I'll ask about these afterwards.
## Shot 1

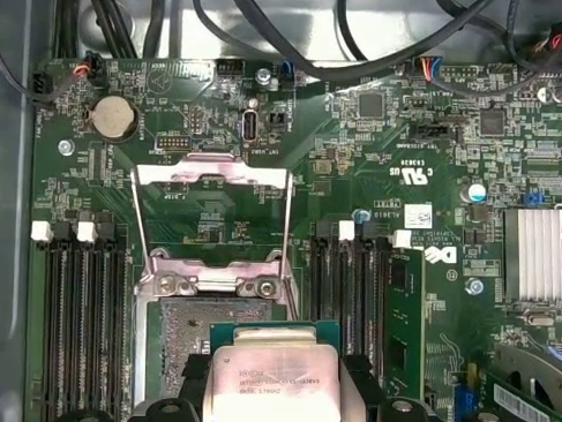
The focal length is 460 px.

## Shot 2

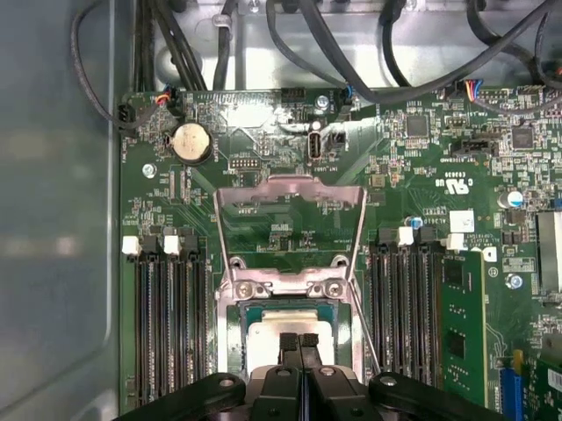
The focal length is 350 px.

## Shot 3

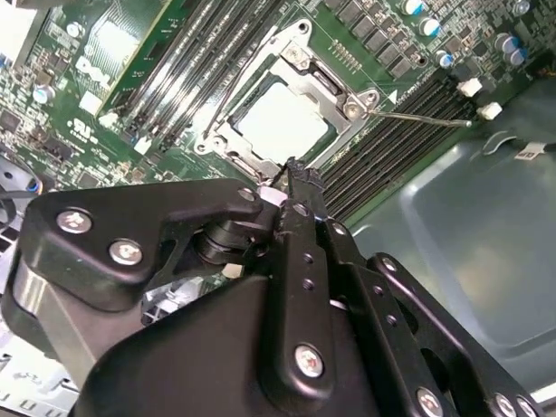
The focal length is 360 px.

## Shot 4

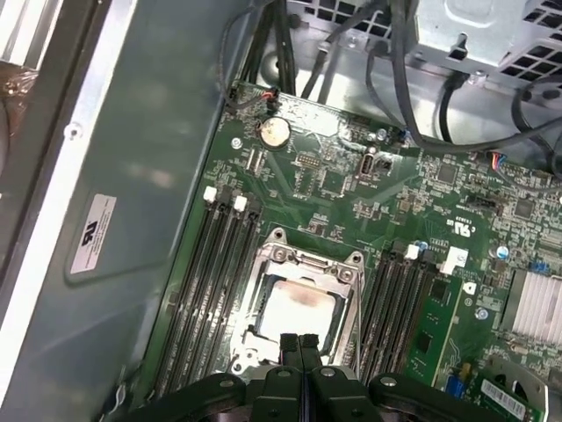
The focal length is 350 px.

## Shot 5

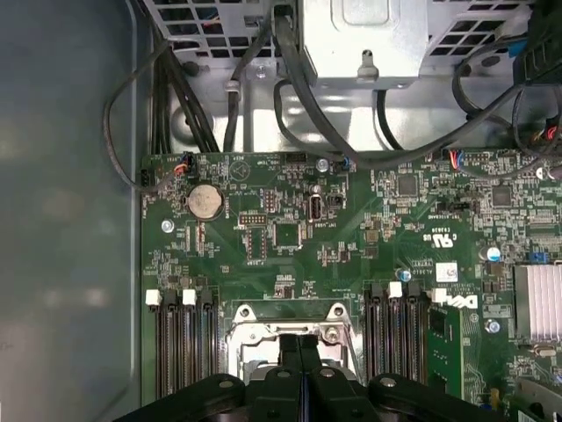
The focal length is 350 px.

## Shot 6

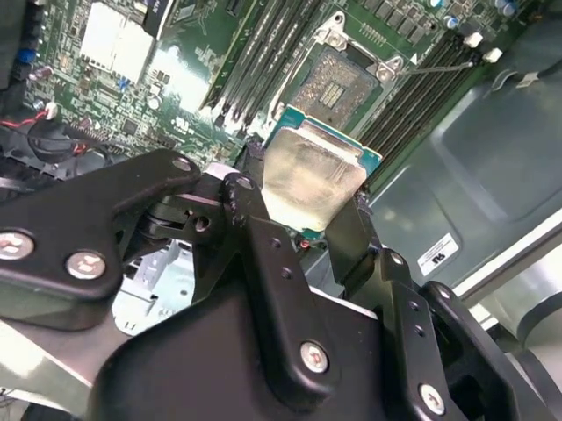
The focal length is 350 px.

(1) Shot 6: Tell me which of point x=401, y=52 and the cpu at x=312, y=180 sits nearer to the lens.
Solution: The cpu at x=312, y=180, I think.
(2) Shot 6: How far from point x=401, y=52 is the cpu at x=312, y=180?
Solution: roughly 0.174 m
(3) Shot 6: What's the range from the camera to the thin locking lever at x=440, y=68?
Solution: 0.263 m, roughly.
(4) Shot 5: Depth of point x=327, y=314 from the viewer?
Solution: Maybe 0.208 m.
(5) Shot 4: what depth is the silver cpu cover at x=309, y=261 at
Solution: Close to 0.232 m.
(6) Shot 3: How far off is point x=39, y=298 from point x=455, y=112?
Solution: That's roughly 0.222 m.
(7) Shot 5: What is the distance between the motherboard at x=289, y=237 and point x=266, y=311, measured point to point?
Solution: It's about 0.046 m.
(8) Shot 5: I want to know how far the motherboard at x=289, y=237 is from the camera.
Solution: Close to 0.211 m.
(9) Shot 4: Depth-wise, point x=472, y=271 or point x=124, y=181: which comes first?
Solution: The closer one is point x=124, y=181.
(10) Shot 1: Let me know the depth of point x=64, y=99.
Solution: Point x=64, y=99 sits about 0.214 m away.
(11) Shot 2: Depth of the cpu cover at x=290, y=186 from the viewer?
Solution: Looks like 0.187 m.
